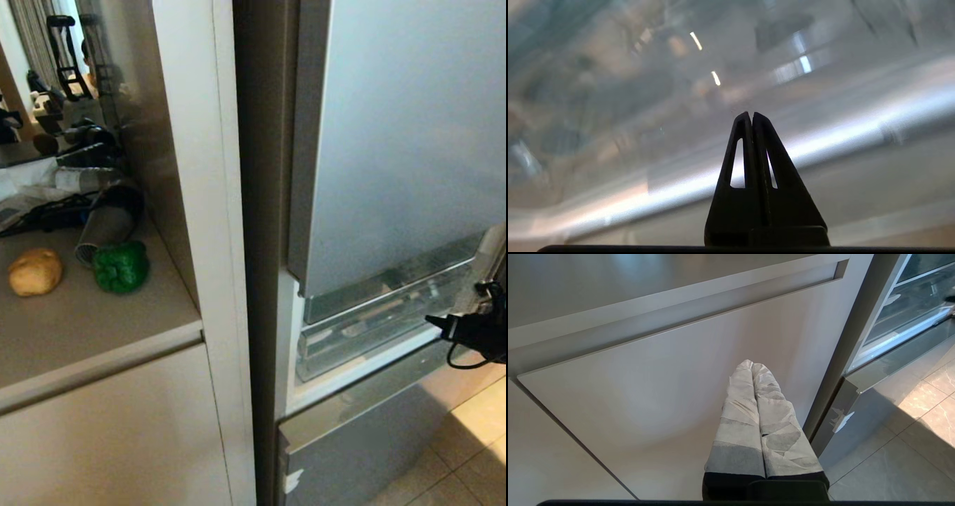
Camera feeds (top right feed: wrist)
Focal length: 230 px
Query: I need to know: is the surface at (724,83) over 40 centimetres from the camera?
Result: no
